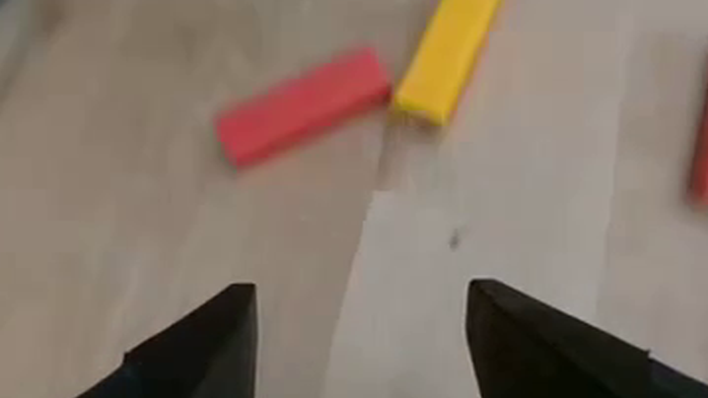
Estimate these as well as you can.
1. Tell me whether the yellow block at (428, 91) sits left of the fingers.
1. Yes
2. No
2.
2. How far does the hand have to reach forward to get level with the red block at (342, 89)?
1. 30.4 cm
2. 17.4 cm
2.
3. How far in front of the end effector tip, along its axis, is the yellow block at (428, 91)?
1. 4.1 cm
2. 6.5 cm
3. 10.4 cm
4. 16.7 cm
4.
